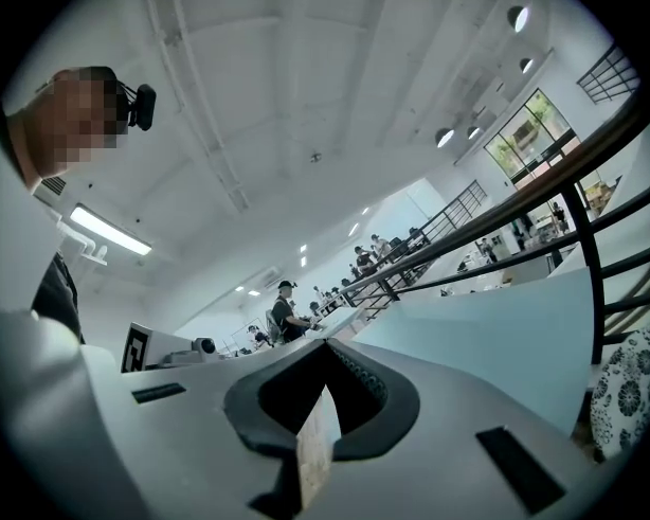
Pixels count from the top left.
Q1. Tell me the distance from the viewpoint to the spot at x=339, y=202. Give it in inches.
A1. 143.5 in

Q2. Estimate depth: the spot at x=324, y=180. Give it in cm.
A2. 348.3 cm

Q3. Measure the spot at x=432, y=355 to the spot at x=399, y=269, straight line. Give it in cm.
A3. 76.6 cm

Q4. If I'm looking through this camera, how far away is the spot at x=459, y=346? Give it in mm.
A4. 404 mm

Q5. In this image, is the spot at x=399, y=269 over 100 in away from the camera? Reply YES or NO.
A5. NO

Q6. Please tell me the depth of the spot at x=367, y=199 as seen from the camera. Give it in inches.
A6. 150.7 in

